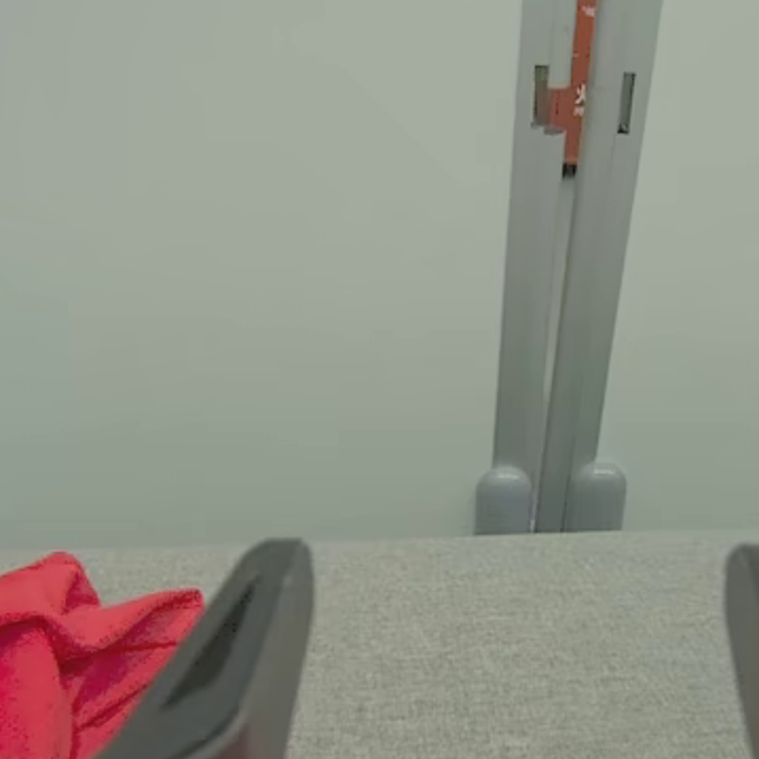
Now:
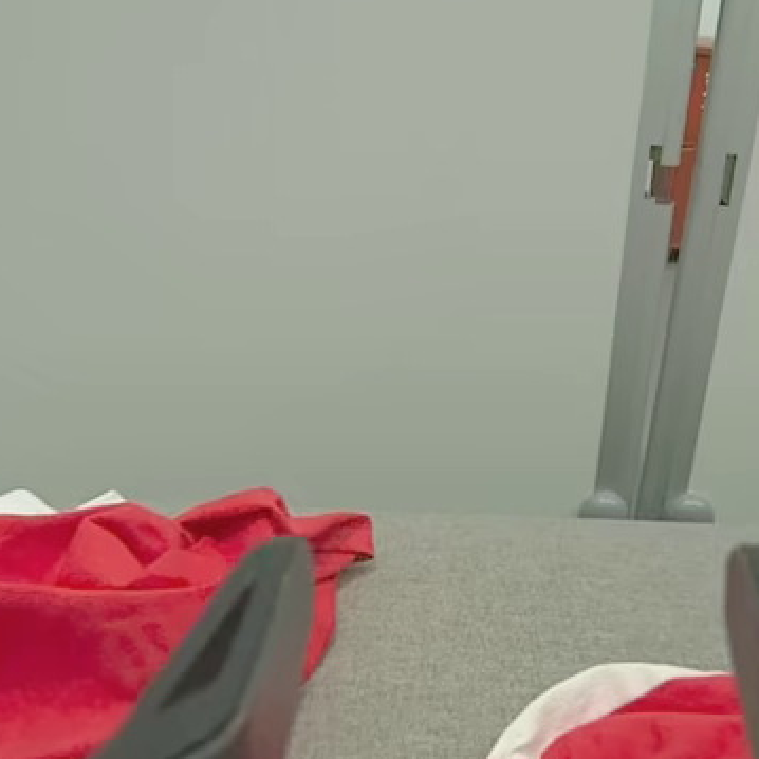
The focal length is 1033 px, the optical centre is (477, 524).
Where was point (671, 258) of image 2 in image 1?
[564, 202]
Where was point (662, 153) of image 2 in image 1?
[549, 73]
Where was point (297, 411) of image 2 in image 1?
[138, 398]
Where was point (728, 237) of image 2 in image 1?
[629, 173]
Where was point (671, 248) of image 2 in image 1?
[563, 189]
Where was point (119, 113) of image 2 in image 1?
out of view
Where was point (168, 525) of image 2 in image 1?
out of view
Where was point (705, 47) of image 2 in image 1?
out of view
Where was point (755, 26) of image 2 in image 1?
out of view
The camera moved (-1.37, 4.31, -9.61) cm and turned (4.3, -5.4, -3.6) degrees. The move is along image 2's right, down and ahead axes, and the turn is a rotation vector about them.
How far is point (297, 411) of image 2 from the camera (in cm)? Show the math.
In image 1: (138, 398)
Lens distortion: small
Without the rotation = (138, 398) rotated by (-4.3, 5.4, 3.6) degrees = (251, 461)
Disparity in y = 461 - 411 = 50 px
Pixels from centre = 461 - 524 = -63 px
Depth = (focal length * move down - pixels from centre * move ahead) / disparity = (1033 * 4.31 - (-63) * (-9.61)) / 50 = (4452.23 - 605.43) / 50 = 3846.8 / 50 = 76.9 cm
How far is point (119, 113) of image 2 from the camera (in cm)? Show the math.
In image 1: out of view, so can't triangulate
Depth by eye: about 66.2 cm
